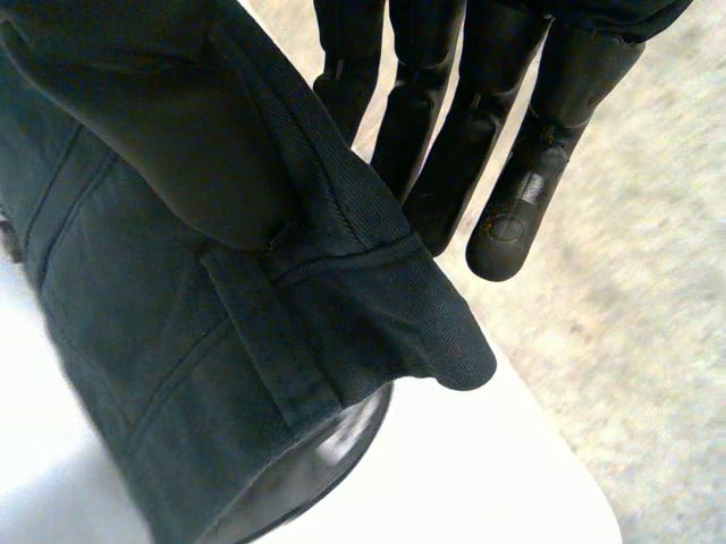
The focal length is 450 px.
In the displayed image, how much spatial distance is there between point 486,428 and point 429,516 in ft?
0.539

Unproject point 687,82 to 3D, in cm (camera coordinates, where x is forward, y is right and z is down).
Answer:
(49.7, 37.0, -21.0)

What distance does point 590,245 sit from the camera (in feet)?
1.858

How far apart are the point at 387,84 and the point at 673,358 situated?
537mm

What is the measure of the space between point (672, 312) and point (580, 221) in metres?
0.150

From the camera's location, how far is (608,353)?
1.867 feet

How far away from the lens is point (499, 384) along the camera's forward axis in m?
0.569

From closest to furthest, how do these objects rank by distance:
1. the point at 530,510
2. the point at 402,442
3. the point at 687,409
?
1. the point at 402,442
2. the point at 530,510
3. the point at 687,409

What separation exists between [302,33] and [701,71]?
56.8cm

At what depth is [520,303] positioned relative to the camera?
619 millimetres

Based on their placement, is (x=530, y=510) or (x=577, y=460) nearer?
(x=530, y=510)

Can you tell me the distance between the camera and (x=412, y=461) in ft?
1.170

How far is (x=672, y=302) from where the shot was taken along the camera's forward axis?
528 millimetres

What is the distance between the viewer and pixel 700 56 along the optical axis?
49.0 cm

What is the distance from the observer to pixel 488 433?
0.473 metres

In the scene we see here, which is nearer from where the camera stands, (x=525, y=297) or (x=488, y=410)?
(x=488, y=410)

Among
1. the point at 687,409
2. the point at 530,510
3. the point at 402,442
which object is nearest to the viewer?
the point at 402,442

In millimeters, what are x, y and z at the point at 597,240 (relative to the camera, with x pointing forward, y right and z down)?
(561, 301, -35)

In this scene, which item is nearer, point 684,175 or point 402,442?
point 402,442

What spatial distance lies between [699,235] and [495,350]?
0.925ft

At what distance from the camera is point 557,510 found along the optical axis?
1.571ft

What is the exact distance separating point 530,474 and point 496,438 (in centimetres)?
5.8

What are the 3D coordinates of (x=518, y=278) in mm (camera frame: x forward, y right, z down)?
(615, 220, 14)
